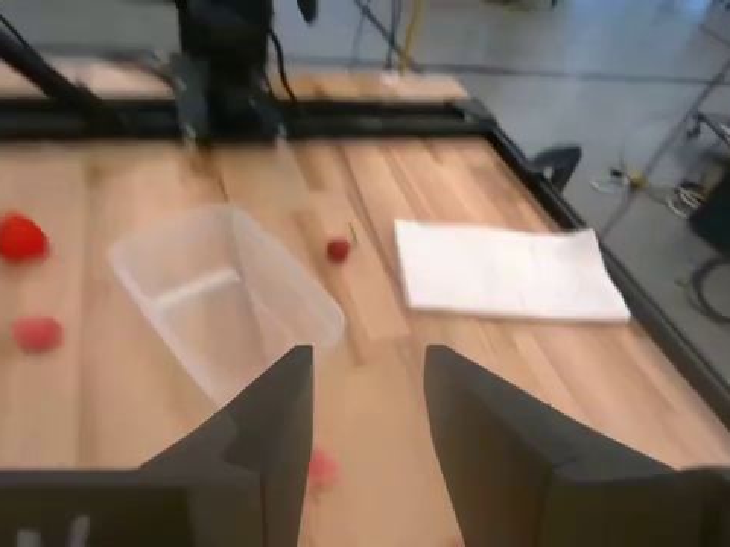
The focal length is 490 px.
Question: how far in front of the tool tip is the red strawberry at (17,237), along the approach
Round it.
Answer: 0.30 metres

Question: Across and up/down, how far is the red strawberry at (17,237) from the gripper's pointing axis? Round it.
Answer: Left by 0.27 metres and down by 0.06 metres

